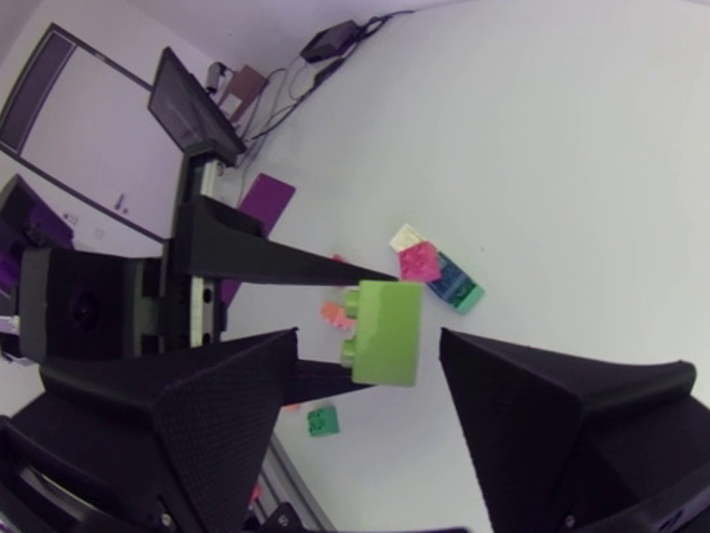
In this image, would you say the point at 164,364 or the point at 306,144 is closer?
the point at 164,364

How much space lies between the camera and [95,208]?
6.450 feet

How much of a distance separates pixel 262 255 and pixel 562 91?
40.6 centimetres

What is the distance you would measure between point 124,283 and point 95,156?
2650mm

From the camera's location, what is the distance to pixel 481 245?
0.33m

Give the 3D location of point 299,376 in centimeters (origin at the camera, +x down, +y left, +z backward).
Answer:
(4.0, 2.1, -11.8)

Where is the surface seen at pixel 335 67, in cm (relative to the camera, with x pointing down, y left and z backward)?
(-54.6, 6.2, -81.4)

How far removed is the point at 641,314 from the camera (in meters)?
0.20

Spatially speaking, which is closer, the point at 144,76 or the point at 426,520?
the point at 426,520

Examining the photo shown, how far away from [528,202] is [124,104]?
8.764ft

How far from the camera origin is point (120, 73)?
1723mm

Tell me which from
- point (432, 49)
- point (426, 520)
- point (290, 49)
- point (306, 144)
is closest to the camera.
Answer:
point (426, 520)

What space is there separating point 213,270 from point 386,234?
1.090 ft

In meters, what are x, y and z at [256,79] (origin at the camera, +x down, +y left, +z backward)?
(-1.204, 0.658, -1.886)

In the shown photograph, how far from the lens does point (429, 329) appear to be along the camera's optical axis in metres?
0.33

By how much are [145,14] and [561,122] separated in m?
2.82

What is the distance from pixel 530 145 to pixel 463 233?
0.426ft

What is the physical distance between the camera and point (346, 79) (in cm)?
73.7

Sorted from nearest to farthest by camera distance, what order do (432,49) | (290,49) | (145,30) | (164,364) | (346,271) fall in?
(164,364), (346,271), (432,49), (290,49), (145,30)

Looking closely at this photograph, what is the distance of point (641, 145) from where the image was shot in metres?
0.23

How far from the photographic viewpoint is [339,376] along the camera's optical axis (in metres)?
0.12

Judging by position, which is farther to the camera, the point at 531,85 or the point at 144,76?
the point at 144,76

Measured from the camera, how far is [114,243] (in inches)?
84.07
